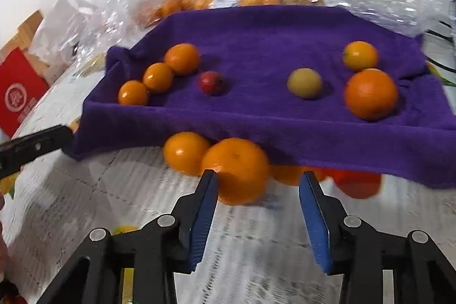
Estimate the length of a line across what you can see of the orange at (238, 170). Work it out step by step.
Actual size ≈ 4.2 cm
Edges: (219, 141), (257, 199)
Size in the image = √((257 − 219)² + (199 − 141)²) = 69 px
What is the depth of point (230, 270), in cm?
11.7
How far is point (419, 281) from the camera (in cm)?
4.3
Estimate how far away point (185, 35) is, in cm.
31.5
